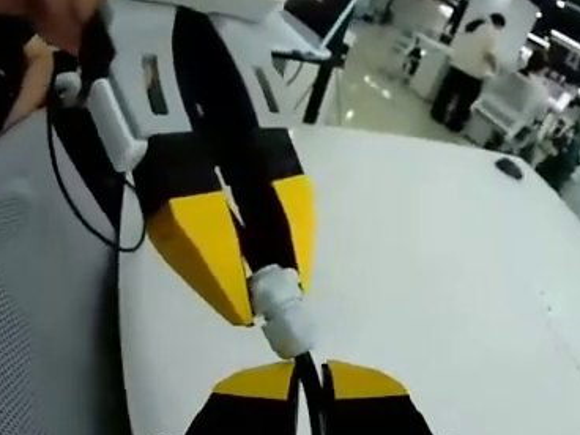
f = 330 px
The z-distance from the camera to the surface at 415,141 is 760mm.
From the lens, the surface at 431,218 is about 522mm away.
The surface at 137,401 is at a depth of 219mm.
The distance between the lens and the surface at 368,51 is 4468mm.
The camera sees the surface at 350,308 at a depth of 348mm.
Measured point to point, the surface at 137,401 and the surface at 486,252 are 535mm apart.
